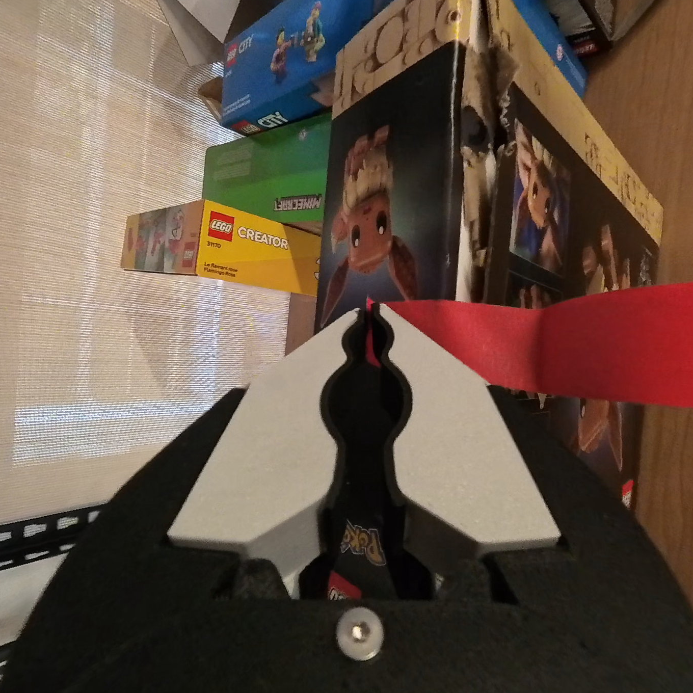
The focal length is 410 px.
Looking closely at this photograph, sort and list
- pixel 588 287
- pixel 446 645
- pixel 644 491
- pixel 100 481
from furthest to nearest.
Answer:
pixel 100 481
pixel 644 491
pixel 588 287
pixel 446 645

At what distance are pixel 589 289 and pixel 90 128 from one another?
0.571m

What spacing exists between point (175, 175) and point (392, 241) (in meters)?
0.527

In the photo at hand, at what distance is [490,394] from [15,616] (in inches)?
24.98

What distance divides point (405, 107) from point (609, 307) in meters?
0.105

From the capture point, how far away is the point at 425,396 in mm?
92

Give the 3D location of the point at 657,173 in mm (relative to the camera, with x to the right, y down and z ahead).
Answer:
(256, -143, 321)

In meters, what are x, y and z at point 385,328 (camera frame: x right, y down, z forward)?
(0.012, -0.005, 0.118)

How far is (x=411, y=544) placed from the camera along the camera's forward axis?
72 millimetres

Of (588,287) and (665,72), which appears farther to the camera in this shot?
(665,72)

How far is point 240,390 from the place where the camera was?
9.8 centimetres

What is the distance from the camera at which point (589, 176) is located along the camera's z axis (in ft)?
0.654

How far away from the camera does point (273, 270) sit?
0.378 m

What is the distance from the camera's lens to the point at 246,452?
3.20 inches

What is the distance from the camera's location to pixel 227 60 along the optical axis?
403mm

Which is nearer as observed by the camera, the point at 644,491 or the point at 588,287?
the point at 588,287

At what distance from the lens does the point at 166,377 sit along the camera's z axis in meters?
0.576
